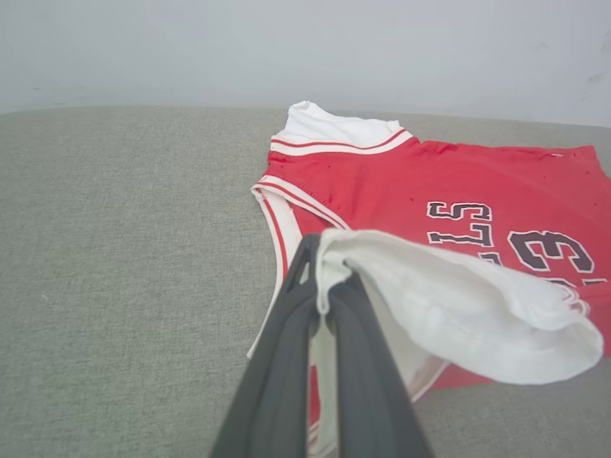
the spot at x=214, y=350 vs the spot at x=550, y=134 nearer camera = spot at x=214, y=350
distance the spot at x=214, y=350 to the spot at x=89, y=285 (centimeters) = 10.0
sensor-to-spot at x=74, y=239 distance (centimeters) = 24.6
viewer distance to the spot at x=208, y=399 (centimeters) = 18.5
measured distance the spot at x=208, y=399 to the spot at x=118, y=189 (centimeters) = 19.7
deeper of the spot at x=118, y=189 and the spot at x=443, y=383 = spot at x=118, y=189
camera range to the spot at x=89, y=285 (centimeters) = 22.3
